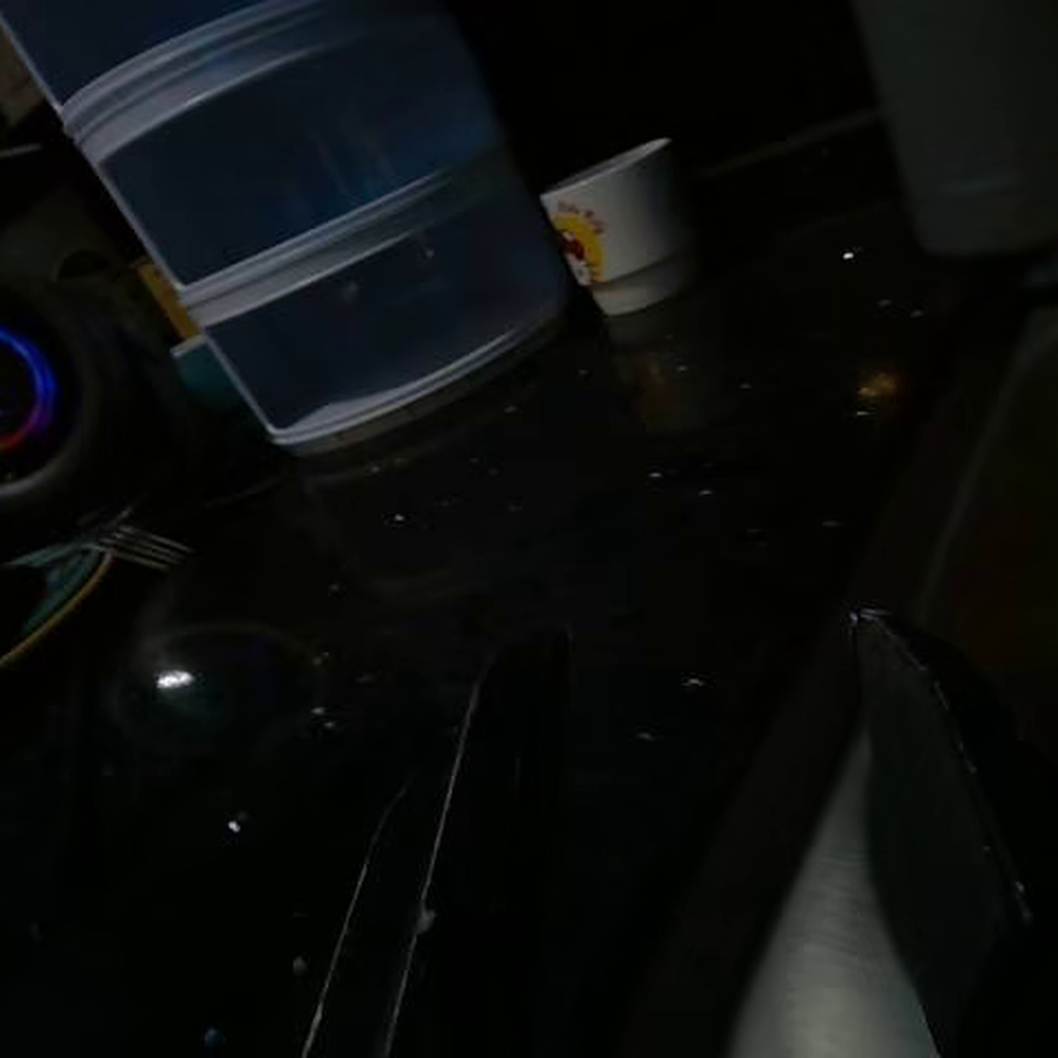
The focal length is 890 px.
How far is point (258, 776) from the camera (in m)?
0.256
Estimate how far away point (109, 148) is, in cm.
49.4
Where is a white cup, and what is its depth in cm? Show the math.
Position in the image: (618, 214)
Opposite edges: (602, 164), (660, 300)
Span in the image = √((660 - 602)² + (300 - 164)²) = 148 px
True span ≈ 8.5 cm
Distance = focal length · true span / span in the image = 890 · 8.5 / 148 = 51.1 cm
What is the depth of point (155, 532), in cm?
50.6
